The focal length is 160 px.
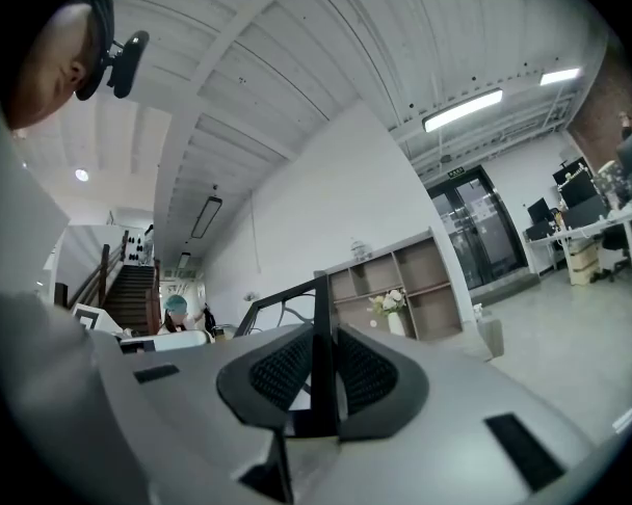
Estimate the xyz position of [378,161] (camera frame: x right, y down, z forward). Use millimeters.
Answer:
(501, -734, 1098)

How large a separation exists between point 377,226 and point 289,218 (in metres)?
0.986

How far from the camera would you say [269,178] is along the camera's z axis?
208.1cm

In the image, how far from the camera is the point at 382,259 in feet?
3.400

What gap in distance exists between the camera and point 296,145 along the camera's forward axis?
5.739 feet

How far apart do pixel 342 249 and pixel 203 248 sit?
3.955 metres

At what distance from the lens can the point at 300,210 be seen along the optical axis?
159.6 centimetres

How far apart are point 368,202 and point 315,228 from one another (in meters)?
0.540

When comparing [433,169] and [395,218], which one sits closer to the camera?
[395,218]

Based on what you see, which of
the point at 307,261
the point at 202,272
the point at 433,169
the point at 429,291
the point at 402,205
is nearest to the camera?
the point at 429,291

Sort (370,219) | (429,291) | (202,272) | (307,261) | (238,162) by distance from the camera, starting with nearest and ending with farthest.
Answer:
(429,291)
(370,219)
(307,261)
(238,162)
(202,272)

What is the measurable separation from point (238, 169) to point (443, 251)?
2454mm

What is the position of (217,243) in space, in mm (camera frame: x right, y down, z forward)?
(-2197, -189, 3211)

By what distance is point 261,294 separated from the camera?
1920mm

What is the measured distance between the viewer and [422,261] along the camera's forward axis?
2.822ft

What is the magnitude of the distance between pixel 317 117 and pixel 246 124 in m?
0.790

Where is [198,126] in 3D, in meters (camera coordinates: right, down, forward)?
(-1.263, -1.314, 1.158)

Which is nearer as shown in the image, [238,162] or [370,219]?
[370,219]

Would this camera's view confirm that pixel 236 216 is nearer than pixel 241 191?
No

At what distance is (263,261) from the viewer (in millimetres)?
1940

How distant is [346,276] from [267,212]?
4.534ft

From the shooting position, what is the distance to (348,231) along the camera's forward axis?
48.28 inches

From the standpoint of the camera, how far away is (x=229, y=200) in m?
2.399
